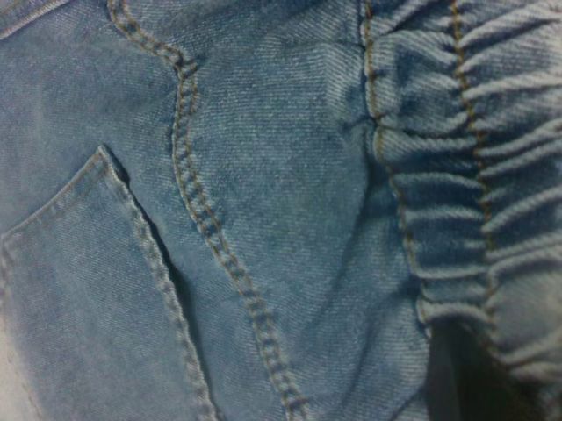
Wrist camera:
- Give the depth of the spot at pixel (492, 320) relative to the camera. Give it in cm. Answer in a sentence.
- From the viewpoint of this photo, the spot at pixel (492, 320) is 11.3 cm away.
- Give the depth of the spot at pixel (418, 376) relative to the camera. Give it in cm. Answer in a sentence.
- The spot at pixel (418, 376) sits 12.9 cm from the camera.
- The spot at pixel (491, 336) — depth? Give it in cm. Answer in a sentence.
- Looking through the camera, the spot at pixel (491, 336) is about 11.2 cm away.
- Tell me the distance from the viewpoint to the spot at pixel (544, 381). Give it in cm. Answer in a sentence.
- The distance from the camera to the spot at pixel (544, 381) is 9.4 cm.
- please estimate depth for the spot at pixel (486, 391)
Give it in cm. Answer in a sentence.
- Seen from the camera, the spot at pixel (486, 391) lies at a depth of 9.3 cm.
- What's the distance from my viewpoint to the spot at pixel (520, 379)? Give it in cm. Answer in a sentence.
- The spot at pixel (520, 379) sits 9.7 cm from the camera.
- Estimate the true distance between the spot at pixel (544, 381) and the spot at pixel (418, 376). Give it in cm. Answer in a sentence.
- The distance from the spot at pixel (544, 381) to the spot at pixel (418, 376) is 3.8 cm.
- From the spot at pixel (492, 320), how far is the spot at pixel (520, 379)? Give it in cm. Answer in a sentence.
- The spot at pixel (492, 320) and the spot at pixel (520, 379) are 1.8 cm apart.
